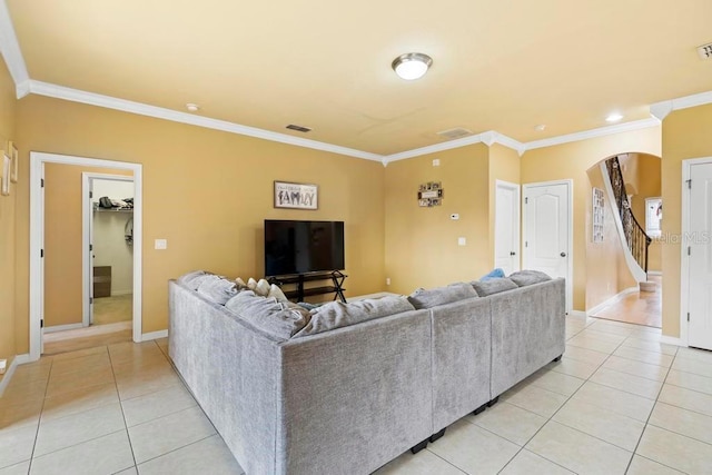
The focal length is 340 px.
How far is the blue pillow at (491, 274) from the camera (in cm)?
325.4
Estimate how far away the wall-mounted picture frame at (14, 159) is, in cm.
297.5
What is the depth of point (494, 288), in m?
2.613
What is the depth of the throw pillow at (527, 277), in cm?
307.6
